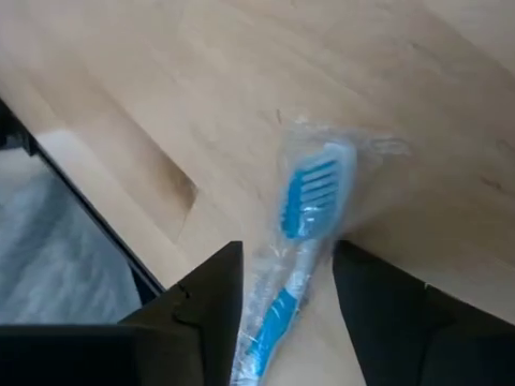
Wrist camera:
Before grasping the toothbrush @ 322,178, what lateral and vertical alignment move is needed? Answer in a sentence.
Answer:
It needs 0.6 cm right and 2.9 cm up.
